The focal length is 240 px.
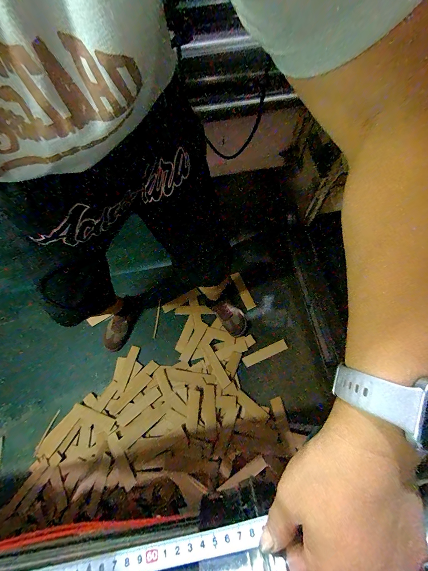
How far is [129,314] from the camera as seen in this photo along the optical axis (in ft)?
3.371

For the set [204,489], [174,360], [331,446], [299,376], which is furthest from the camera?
[174,360]

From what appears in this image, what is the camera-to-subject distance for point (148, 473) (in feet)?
2.617

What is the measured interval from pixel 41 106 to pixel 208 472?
0.951 meters

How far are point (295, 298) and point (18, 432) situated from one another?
1104 mm

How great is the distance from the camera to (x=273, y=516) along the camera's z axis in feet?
0.558

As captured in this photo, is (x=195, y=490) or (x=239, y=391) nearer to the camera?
(x=195, y=490)

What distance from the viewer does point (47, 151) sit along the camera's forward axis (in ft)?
0.726

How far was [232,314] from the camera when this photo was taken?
1010 millimetres

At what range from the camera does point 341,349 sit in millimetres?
840

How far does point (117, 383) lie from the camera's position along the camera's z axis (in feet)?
3.124

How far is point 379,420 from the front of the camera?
0.132 metres

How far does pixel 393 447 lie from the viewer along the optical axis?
0.130 metres

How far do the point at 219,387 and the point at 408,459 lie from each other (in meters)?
0.850

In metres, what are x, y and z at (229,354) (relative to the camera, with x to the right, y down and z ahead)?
(0.063, 0.277, 0.971)

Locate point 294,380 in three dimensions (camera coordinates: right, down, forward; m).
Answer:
(0.297, 0.350, 0.895)

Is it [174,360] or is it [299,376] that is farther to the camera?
[174,360]

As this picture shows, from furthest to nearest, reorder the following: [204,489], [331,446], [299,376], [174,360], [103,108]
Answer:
1. [174,360]
2. [299,376]
3. [204,489]
4. [103,108]
5. [331,446]

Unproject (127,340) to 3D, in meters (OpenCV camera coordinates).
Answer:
(-0.361, 0.229, 1.010)

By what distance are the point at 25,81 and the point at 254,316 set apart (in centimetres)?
92.7

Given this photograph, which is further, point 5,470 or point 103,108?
point 5,470

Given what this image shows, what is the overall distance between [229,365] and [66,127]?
89.4 cm

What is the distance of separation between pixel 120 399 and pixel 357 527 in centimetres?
95.5
